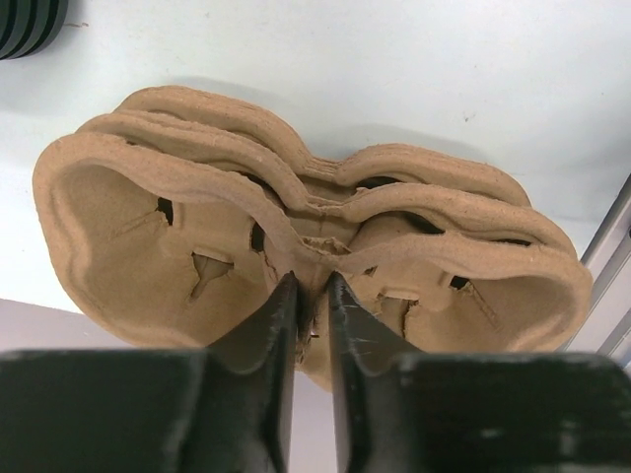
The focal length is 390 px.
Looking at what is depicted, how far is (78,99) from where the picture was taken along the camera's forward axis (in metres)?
0.228

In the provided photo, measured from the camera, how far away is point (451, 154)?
0.209 m

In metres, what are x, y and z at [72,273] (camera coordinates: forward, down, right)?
(0.160, 0.014, -0.103)

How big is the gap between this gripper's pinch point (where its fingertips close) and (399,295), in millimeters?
59

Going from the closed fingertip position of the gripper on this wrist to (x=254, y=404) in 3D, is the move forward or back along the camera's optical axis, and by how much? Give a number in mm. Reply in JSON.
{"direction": "back", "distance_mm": 101}

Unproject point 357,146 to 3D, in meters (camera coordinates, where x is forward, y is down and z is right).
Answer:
(0.215, -0.052, 0.021)

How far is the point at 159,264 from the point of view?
0.622 feet

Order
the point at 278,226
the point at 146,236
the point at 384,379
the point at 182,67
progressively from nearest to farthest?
the point at 384,379 → the point at 278,226 → the point at 146,236 → the point at 182,67

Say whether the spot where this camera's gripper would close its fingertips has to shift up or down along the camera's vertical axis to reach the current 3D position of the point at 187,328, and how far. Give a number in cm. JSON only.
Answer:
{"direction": "down", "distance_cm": 2.3}

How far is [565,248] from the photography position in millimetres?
136

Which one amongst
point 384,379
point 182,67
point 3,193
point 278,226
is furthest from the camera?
point 3,193

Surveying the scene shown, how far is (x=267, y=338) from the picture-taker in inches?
3.38

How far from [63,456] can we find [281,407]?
50mm

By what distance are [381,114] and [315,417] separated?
250 mm

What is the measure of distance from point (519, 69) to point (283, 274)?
147 millimetres

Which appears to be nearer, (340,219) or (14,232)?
(340,219)

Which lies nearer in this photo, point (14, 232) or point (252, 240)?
point (252, 240)

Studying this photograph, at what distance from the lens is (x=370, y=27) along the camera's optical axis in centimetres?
18.1

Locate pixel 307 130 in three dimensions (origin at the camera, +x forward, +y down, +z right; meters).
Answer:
(0.215, -0.061, -0.007)

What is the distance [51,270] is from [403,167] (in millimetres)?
309

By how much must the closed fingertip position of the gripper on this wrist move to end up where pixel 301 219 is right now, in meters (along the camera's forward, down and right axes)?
(0.003, -0.026, -0.005)

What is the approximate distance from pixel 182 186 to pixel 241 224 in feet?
0.190

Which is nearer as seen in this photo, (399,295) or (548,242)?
(548,242)

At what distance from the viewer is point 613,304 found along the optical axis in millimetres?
240

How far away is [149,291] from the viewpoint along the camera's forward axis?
0.182m

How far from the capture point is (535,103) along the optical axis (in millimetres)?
187

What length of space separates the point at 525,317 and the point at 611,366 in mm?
136
